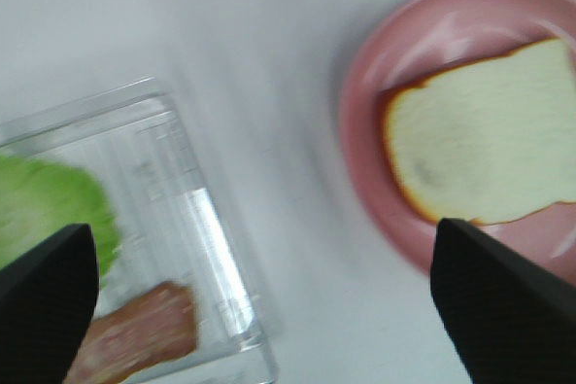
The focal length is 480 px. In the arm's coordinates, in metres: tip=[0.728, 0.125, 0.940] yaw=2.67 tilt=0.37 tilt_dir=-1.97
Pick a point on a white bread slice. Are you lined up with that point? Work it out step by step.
White bread slice: pixel (480, 136)
Where the gripper would land: (264, 177)
Error right in the image ≈ 0.134 m
Error up in the image ≈ 0.031 m
Image right, in the arm's axes = (cos(yaw), sin(yaw)) = (cos(2.67), sin(2.67)) = (-0.891, 0.454)
Image up, in the arm's axes = (-sin(yaw), cos(yaw)) = (-0.454, -0.891)
Move = error right × image right + error up × image up = 0.134 × (-0.891, 0.454) + 0.031 × (-0.454, -0.891) = (-0.133, 0.033) m
Target = tip + move = (0.728, 0.125) + (-0.133, 0.033) = (0.595, 0.158) m
Length of the move = √((-0.133)² + 0.033²) = 0.137 m
Lined up (within 0.02 m)? 0.137 ≥ 0.02, so no
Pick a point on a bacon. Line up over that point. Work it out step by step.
Bacon: pixel (152, 331)
Where the gripper would land: (264, 177)
Error right in the image ≈ -0.073 m
Error up in the image ≈ -0.103 m
Image right, in the arm's axes = (cos(yaw), sin(yaw)) = (cos(2.67), sin(2.67)) = (-0.891, 0.454)
Image up, in the arm's axes = (-sin(yaw), cos(yaw)) = (-0.454, -0.891)
Move = error right × image right + error up × image up = -0.073 × (-0.891, 0.454) + (-0.103) × (-0.454, -0.891) = (0.112, 0.059) m
Target = tip + move = (0.728, 0.125) + (0.112, 0.059) = (0.840, 0.184) m
Length of the move = √(0.112² + 0.059²) = 0.127 m
Lined up to begin with (within 0.02 m)? 0.127 ≥ 0.02, so no
